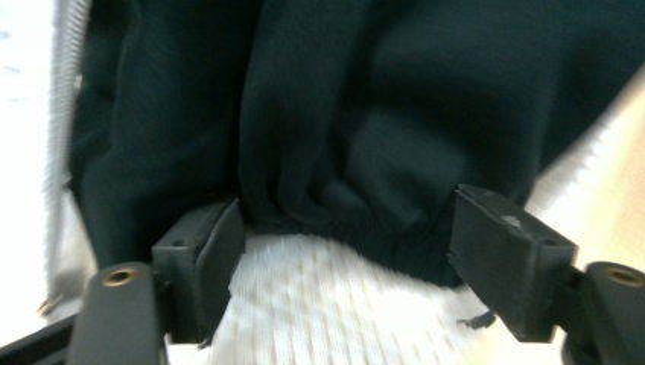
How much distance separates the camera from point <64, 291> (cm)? Around 10.0 cm.
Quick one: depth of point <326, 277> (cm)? Around 10.4 cm.
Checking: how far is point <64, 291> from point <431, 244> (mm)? Around 113 mm.
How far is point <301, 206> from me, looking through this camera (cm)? Around 9.6 cm.
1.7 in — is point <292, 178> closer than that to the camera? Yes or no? No.
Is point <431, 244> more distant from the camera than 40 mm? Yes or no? Yes.
